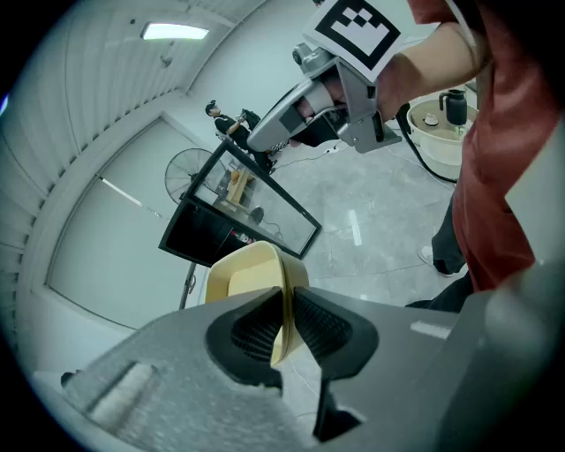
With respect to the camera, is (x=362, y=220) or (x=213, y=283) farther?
(x=362, y=220)

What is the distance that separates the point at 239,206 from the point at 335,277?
862 millimetres

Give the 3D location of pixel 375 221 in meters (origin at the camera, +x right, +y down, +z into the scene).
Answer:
(0.722, -0.018, 0.925)

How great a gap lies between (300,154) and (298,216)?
1614 millimetres

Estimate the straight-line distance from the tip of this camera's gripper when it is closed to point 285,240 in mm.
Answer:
970

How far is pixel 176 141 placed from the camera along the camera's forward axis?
80.65 inches

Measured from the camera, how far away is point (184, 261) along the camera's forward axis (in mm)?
1865

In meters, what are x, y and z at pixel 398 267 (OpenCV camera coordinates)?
(0.756, 0.288, 0.693)

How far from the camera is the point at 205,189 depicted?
63.4 centimetres

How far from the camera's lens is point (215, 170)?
2.071ft

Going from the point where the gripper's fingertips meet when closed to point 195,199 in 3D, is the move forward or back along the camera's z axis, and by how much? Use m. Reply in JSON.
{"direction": "forward", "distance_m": 0.508}

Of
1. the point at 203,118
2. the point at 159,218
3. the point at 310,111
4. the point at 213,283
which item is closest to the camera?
the point at 310,111

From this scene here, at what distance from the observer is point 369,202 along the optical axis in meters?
1.020

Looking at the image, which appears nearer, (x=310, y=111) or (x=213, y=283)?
(x=310, y=111)

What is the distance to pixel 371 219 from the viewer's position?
0.955m

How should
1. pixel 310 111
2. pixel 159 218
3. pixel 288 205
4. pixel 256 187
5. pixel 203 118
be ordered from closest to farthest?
pixel 310 111
pixel 256 187
pixel 288 205
pixel 159 218
pixel 203 118

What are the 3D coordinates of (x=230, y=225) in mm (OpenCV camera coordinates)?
(-316, 13, 765)

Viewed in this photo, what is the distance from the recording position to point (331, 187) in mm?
1372

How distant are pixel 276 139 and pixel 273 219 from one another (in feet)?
2.674

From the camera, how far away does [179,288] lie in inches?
65.67

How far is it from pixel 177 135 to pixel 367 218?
3.631 meters

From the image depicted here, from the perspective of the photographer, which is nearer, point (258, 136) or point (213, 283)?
point (258, 136)

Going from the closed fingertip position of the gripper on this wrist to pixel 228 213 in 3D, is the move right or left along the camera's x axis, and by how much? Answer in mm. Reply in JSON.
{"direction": "left", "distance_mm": 334}

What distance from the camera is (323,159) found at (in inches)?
66.30

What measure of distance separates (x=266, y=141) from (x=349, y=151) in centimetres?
171.3

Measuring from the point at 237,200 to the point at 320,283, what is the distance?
87.7 cm

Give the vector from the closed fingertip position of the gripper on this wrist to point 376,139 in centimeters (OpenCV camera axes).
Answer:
(10.6, -15.6, 1.8)
